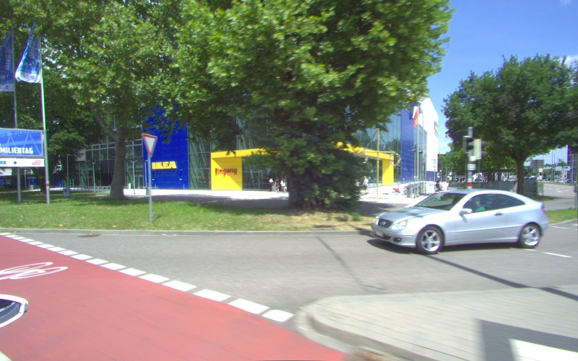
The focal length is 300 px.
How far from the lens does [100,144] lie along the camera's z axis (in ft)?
184

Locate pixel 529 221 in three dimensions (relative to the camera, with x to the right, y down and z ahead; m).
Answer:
(5.71, 0.82, 7.01)

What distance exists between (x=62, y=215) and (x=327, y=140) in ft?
36.1

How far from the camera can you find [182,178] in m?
44.7

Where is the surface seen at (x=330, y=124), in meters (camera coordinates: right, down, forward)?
(1.64, -2.35, 11.85)

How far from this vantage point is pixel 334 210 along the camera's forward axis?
41.9 feet

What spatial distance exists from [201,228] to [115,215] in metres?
4.47

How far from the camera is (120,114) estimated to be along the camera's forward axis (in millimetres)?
15239

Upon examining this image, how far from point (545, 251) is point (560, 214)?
856cm

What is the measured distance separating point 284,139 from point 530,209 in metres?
7.45

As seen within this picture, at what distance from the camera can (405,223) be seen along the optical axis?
22.6ft

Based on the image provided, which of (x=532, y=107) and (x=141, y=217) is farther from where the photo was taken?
(x=532, y=107)

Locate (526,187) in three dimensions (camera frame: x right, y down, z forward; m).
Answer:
(22.84, 0.11, 28.42)

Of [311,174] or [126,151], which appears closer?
[311,174]

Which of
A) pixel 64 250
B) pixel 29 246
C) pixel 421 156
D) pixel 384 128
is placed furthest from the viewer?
pixel 421 156

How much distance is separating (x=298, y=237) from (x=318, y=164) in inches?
150

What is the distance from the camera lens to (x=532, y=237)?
712cm

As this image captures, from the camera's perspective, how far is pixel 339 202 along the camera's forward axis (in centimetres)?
1322

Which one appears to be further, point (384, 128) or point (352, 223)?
point (384, 128)

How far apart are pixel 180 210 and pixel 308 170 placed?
5.86m

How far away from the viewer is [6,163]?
667 inches

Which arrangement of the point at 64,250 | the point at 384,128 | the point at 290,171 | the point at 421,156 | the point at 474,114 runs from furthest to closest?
the point at 421,156
the point at 474,114
the point at 384,128
the point at 290,171
the point at 64,250

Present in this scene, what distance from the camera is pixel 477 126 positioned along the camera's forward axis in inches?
918
